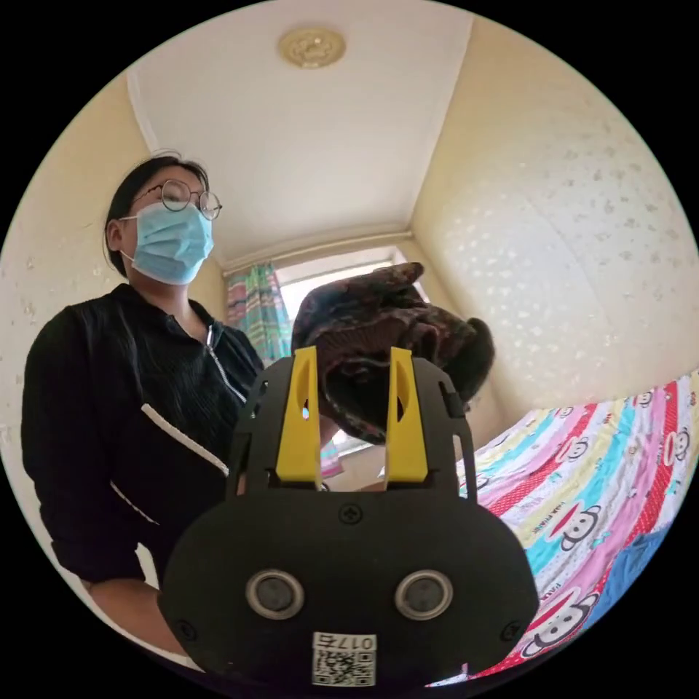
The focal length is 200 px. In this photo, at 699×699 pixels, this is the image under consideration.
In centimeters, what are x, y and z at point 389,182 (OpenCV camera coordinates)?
(46.3, -190.3, 173.9)

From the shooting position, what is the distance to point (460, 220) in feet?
5.04

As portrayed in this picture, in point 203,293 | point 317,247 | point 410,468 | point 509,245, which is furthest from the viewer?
point 317,247

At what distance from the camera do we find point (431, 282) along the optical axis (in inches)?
86.95

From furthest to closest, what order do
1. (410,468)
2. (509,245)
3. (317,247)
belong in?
(317,247), (509,245), (410,468)

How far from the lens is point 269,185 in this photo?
147.2 centimetres

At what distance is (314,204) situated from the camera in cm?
186.7

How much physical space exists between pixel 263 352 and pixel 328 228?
174.7cm

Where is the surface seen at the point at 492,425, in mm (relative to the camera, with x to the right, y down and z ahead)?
(1485, 730, 1697)

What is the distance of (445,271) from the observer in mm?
2085

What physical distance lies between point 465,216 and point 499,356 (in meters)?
1.38

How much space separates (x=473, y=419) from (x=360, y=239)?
2467 mm

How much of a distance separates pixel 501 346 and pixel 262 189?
276.5cm

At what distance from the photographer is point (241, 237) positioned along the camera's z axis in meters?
1.95

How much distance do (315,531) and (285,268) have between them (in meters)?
2.60

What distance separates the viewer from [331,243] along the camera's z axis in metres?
2.32

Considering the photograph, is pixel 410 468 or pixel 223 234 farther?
pixel 223 234

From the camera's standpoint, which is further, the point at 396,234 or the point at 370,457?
the point at 396,234

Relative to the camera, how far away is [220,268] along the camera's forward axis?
205.6 centimetres

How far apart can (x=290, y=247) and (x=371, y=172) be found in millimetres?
1308

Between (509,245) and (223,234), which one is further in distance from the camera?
(223,234)

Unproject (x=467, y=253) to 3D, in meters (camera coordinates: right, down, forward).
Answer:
(1.173, -0.997, 1.650)

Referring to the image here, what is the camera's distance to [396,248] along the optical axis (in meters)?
2.43
